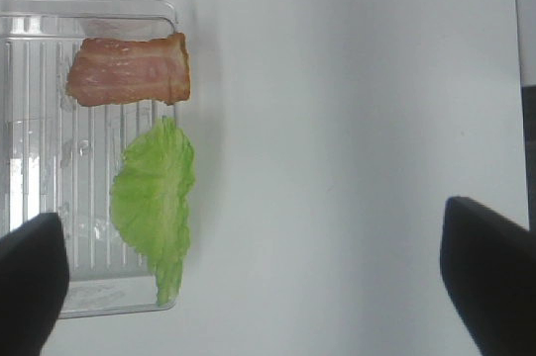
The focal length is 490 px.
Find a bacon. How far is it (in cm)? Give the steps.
Pixel: (113, 71)
Edge pixels: (125, 41), (129, 102)
Span in the image = sqrt((129 - 125)^2 + (102 - 41)^2) = 61 px
Real span: about 4.4 cm
Distance from the camera = focal length * real span / span in the image = 490 * 4.4 / 61 = 35.3 cm
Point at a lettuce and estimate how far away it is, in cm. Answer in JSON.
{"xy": [153, 183], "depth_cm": 33.9}
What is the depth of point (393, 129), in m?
0.391
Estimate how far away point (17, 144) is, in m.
0.348
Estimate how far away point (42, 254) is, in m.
0.107
